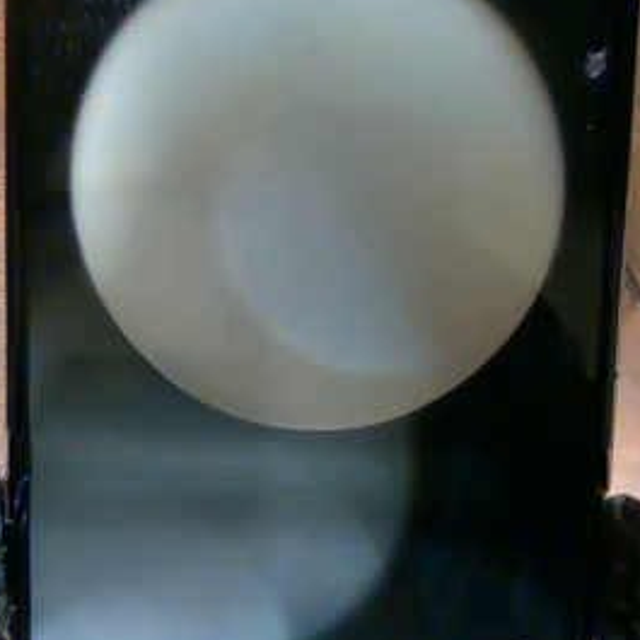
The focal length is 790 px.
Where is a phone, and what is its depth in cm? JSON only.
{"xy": [334, 544], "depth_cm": 9.8}
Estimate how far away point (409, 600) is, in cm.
9.9
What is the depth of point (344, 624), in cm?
10.0
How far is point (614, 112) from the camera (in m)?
0.092
